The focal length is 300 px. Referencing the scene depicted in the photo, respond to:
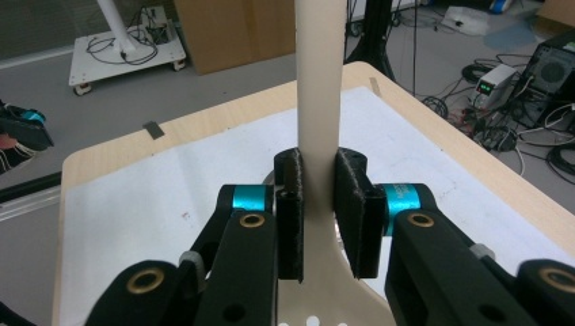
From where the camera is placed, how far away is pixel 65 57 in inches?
82.11

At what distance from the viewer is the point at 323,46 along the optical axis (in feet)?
0.29

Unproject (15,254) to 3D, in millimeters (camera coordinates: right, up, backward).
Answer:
(-977, -332, -1054)

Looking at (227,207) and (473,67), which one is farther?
(473,67)

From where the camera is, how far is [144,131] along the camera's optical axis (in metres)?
0.52

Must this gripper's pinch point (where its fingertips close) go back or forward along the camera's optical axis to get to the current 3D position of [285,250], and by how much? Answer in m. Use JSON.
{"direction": "back", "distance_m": 0.033}

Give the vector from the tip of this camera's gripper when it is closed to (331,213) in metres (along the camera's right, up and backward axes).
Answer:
(0.008, -0.014, -0.003)

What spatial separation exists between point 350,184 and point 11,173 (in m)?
1.77

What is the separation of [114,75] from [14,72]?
2.854ft

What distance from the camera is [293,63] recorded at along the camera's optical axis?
1875mm

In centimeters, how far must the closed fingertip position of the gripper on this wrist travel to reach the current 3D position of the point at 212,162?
34.3

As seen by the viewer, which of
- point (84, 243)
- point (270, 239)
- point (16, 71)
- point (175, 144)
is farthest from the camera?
point (16, 71)

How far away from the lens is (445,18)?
2201mm

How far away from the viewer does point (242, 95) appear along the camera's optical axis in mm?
1666

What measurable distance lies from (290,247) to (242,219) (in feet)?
0.06

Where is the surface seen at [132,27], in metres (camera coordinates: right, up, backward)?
(-1.115, 0.967, -2.104)

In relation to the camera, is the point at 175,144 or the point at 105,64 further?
the point at 105,64

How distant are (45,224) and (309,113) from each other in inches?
55.98

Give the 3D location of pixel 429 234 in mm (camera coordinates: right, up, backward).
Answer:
(30, -15, -62)

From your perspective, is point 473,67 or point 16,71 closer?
point 473,67

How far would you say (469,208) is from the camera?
0.36 metres

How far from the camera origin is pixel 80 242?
35.4 cm

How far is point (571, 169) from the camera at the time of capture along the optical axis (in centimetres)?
119.7

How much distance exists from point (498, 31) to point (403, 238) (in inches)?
104.88

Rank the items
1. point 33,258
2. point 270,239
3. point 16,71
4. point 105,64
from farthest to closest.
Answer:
point 16,71 > point 105,64 > point 33,258 > point 270,239

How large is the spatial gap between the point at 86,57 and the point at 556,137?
2.63m

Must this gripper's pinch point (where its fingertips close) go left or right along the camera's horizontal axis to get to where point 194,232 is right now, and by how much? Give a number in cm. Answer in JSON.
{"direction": "left", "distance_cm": 12.1}
